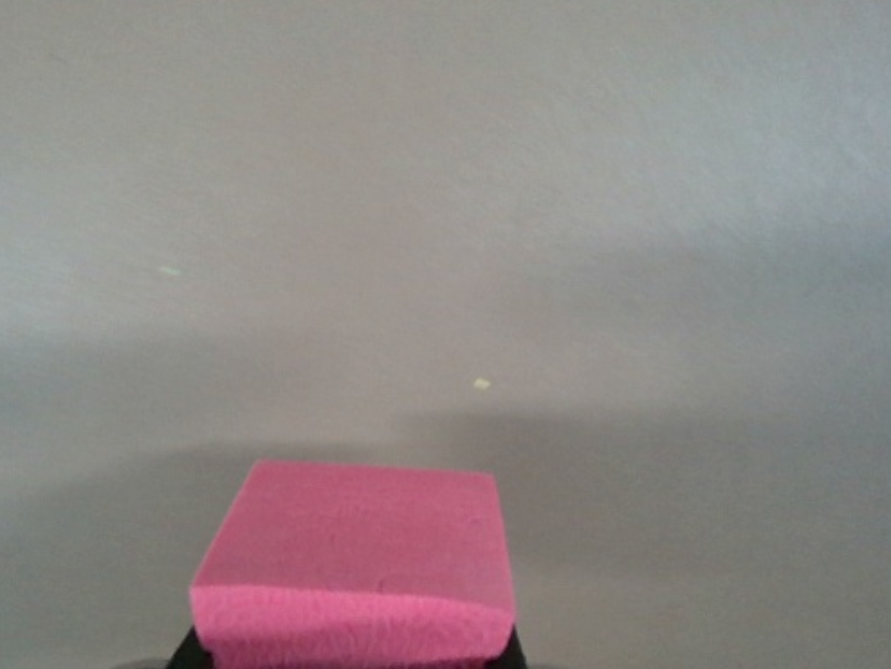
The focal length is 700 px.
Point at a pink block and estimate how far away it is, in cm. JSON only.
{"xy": [354, 586], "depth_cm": 13.1}
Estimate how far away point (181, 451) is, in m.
0.26
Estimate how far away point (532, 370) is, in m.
0.26
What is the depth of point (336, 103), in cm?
24.5
